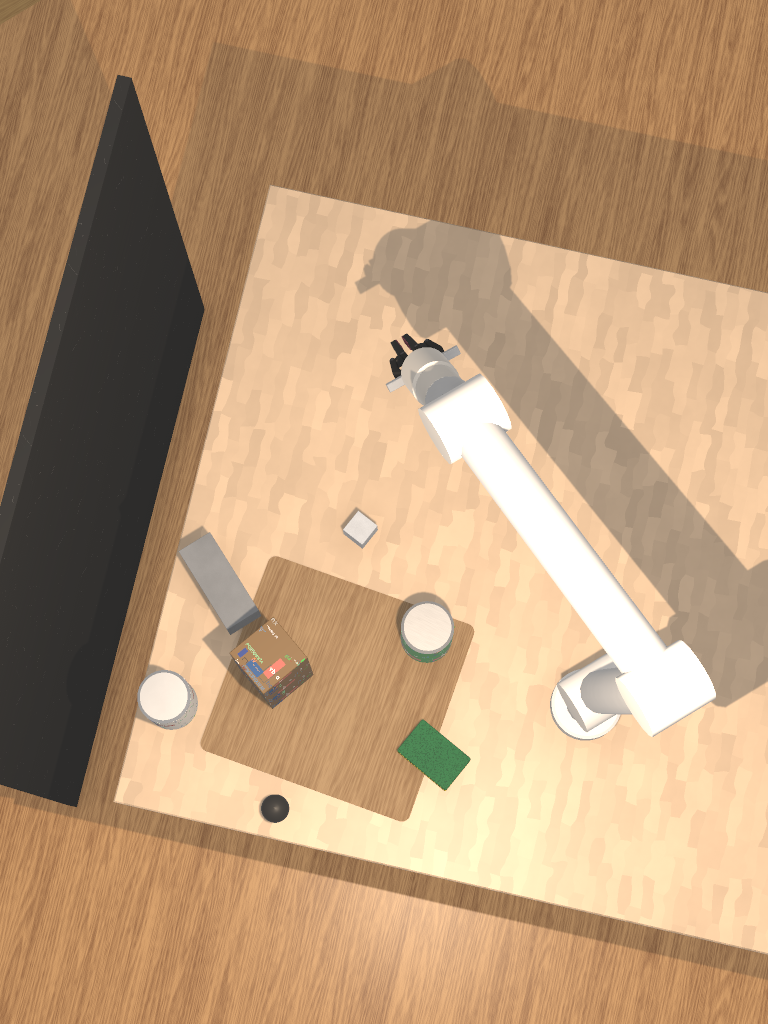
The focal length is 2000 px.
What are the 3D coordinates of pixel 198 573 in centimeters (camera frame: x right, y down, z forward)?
(-26.3, 8.7, 283.7)

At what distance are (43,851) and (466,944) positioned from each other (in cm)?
78.2

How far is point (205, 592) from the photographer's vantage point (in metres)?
2.832

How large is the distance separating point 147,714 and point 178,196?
1.424 m

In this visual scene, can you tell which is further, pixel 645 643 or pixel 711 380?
pixel 711 380

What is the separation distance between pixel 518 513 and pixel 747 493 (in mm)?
750

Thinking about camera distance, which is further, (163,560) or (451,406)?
(163,560)

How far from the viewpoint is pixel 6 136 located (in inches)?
153.01

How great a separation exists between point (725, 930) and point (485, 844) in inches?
13.98

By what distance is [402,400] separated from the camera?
9.670 ft

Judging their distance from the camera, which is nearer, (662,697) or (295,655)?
(662,697)

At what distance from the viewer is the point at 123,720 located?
3.667 metres

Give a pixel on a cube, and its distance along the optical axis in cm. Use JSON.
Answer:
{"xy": [360, 529], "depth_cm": 287.4}

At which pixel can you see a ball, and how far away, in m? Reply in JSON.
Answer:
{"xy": [275, 808], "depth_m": 2.794}

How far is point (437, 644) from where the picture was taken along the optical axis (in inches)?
108.81

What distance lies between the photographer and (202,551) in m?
2.843

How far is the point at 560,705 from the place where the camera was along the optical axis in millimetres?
2825

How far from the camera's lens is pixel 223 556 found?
2.842 metres

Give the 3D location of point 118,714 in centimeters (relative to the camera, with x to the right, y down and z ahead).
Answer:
(-48.7, 37.2, 366.9)
